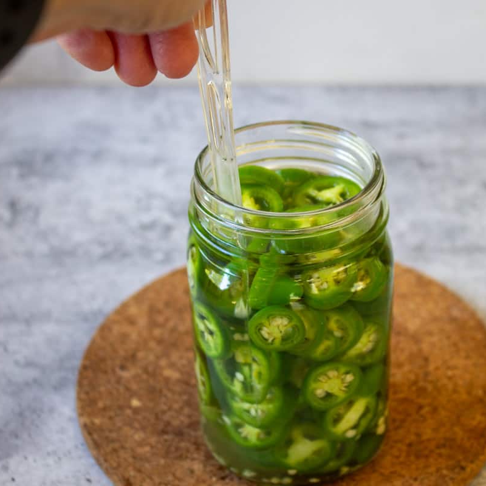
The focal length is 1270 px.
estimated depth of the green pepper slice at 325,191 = 56.9cm
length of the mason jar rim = 8.3cm
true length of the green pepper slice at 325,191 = 3.0cm
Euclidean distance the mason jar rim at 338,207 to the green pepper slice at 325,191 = 4.2cm
